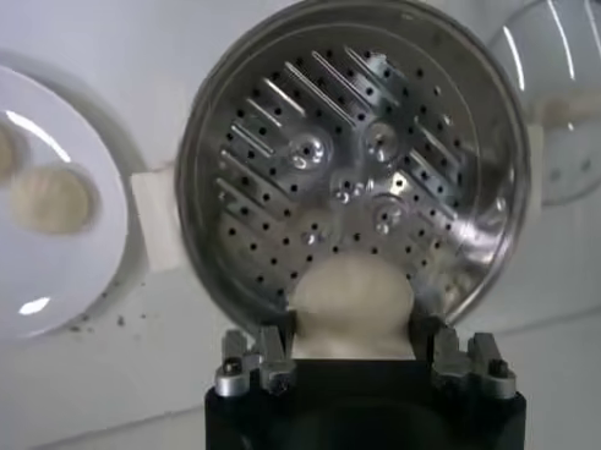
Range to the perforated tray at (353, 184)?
It's about 35.1 cm away.
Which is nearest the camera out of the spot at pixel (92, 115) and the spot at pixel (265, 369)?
The spot at pixel (265, 369) is in front.
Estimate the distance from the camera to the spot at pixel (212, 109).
Estimated at 30.9 cm.
